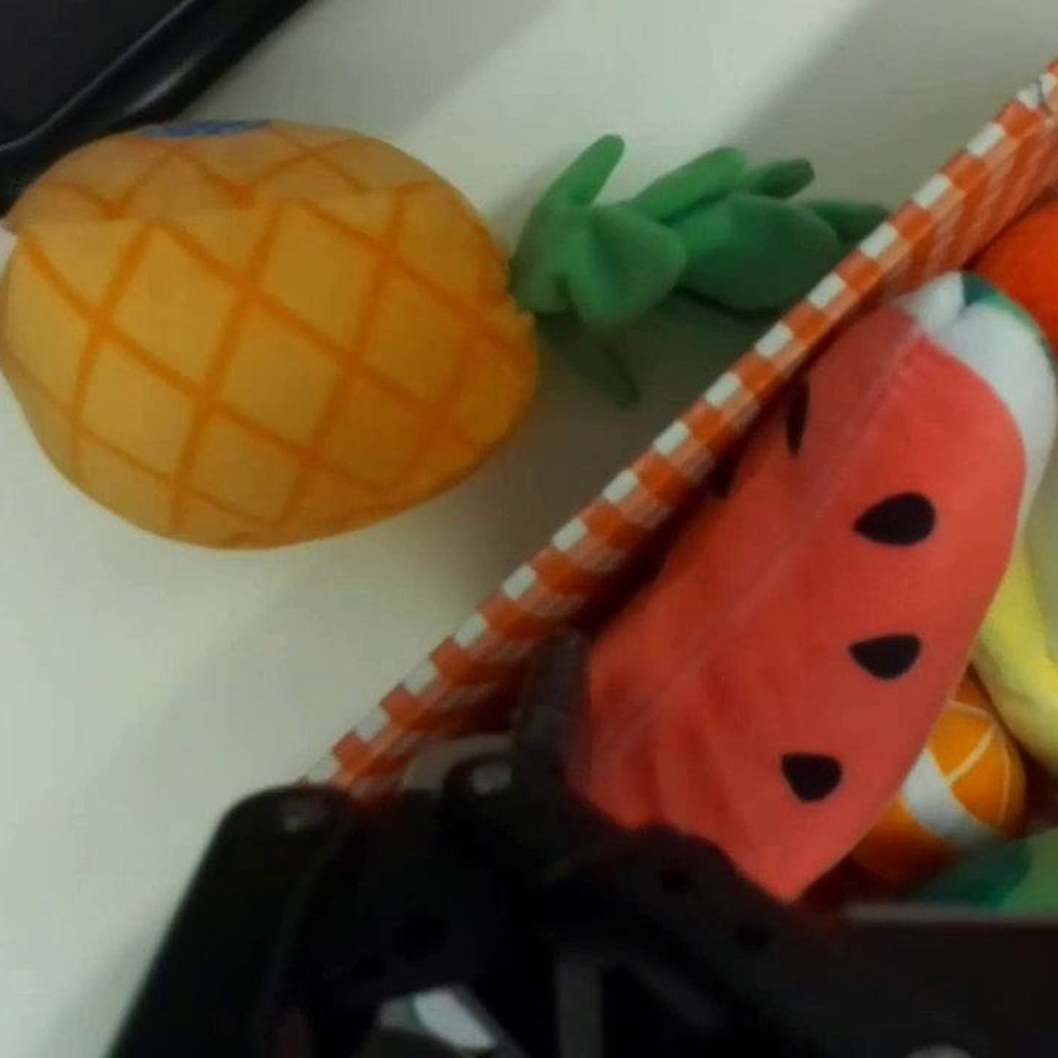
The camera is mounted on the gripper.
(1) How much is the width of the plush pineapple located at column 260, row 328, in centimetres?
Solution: 8.7
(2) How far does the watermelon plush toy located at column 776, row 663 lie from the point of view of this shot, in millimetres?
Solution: 156
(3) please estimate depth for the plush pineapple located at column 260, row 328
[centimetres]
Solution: 17.6
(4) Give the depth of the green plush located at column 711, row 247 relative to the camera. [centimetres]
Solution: 20.5
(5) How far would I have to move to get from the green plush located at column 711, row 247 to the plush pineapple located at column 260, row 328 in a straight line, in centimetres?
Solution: 8.3
